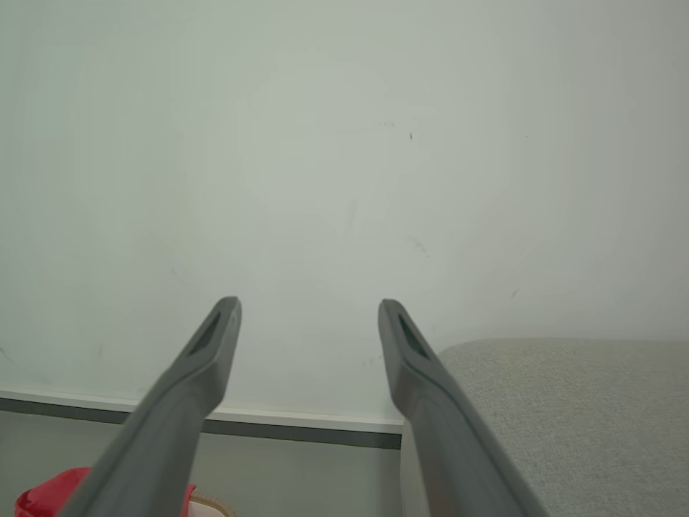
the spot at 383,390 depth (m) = 0.67
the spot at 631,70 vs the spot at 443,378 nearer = spot at 443,378
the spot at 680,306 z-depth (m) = 0.58
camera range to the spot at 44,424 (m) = 0.72
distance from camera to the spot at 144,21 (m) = 0.50
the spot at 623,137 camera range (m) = 0.52
